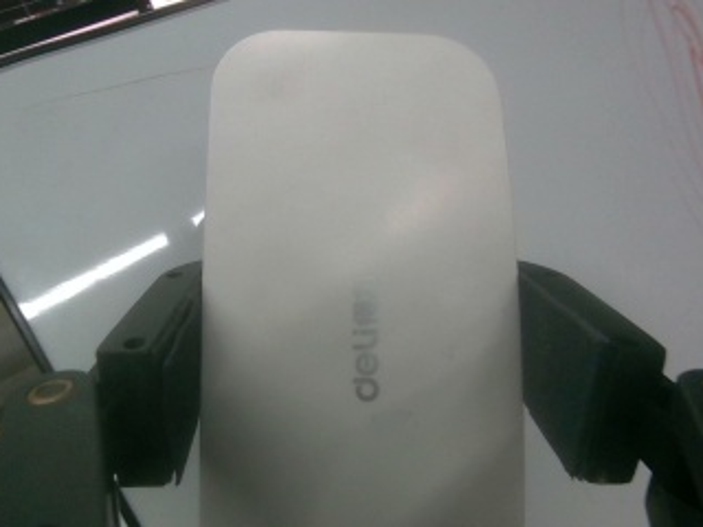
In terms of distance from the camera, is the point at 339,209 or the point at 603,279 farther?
the point at 603,279

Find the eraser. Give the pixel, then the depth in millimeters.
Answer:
(356, 273), 91 millimeters

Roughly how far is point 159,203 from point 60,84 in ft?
0.171

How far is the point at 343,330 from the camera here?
8.8cm

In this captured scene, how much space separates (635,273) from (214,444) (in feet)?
0.676

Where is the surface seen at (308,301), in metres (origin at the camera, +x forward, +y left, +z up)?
(0.088, 0.008, -0.007)

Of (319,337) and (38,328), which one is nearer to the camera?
(319,337)

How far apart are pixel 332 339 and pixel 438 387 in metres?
0.021

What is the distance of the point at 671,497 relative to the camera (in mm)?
67

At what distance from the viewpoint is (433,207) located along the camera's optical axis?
0.096 metres

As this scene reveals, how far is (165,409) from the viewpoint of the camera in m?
0.069

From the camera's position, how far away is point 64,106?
15.1 cm

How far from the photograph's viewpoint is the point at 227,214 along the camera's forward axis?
91mm

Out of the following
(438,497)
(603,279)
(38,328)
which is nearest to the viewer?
(438,497)

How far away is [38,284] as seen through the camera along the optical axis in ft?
0.455

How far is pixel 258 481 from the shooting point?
0.082 meters

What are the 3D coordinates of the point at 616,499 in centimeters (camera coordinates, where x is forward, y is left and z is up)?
(19.4, -10.3, -9.2)

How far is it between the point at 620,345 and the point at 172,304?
69 millimetres
